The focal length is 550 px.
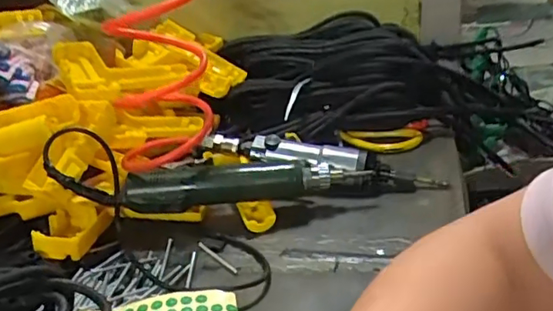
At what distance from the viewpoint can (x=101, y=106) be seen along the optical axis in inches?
23.40

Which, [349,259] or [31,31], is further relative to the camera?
[31,31]

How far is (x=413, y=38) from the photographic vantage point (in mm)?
769

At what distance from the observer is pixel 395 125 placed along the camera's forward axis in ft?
2.30

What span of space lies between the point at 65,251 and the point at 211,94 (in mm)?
295

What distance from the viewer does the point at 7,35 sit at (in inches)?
26.80

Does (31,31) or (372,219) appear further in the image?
(31,31)

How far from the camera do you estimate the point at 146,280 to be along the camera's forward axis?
494mm

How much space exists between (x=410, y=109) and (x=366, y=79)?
6.9 cm

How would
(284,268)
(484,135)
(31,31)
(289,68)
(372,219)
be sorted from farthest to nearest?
(484,135) → (289,68) → (31,31) → (372,219) → (284,268)

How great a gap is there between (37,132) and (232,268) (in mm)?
264

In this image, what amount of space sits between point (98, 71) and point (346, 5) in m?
0.40

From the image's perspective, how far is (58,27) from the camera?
2.328 feet

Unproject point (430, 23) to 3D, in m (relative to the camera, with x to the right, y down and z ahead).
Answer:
(0.220, -0.187, 0.791)

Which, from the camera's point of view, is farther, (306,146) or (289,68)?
(289,68)

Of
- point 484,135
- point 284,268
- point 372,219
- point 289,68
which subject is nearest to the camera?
point 284,268

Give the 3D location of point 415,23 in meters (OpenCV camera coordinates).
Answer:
(0.194, -0.183, 0.774)

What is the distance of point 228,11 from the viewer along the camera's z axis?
2.836 feet

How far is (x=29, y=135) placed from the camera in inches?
23.26

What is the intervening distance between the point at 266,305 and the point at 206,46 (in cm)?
50.2

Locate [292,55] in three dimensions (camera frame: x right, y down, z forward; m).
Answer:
(0.022, -0.136, 0.758)

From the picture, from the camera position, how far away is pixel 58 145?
60.7 cm

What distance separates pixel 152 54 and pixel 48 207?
11.29 inches
